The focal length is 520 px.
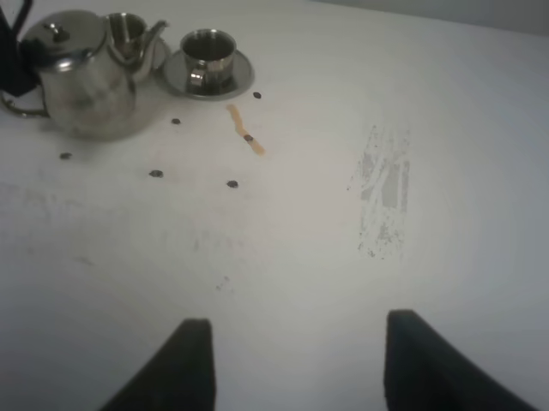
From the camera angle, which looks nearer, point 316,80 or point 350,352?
point 350,352

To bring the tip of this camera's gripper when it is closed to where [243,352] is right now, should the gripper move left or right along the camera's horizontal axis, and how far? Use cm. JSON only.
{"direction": "left", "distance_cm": 2.7}

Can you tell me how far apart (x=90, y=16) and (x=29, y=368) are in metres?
0.282

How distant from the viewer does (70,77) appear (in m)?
0.421

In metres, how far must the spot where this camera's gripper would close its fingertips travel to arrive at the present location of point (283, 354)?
0.281

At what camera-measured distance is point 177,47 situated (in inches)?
24.45

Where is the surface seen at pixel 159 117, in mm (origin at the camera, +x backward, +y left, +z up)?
(-543, 121, 92)

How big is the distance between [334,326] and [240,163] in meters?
0.189

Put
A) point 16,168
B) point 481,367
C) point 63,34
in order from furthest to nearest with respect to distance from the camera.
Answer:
point 16,168 > point 63,34 > point 481,367

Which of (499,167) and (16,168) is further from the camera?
(499,167)

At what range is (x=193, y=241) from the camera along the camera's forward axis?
44.7 centimetres

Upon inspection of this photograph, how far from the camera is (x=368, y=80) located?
1.992 ft

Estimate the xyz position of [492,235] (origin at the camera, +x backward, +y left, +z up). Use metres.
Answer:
(-0.476, -0.195, -0.026)

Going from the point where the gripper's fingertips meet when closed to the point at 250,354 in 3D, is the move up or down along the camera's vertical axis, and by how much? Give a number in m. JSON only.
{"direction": "down", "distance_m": 0.080}

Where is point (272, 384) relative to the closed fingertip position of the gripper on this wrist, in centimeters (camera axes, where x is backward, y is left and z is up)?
(-25.5, 0.5, -9.8)

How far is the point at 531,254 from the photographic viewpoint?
18.31 inches

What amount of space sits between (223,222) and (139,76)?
0.212 m

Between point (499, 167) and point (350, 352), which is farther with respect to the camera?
point (499, 167)

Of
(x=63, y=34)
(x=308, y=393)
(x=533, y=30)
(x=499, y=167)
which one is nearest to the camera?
(x=308, y=393)

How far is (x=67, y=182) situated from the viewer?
1.570 feet

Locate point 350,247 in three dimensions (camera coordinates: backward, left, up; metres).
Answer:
(-0.456, -0.065, -0.036)

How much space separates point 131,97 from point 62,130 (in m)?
0.084

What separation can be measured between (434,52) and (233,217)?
359mm

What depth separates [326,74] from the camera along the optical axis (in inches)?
24.01

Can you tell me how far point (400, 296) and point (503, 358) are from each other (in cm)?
33.7

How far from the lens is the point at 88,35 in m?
0.424

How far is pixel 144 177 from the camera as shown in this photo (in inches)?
19.28
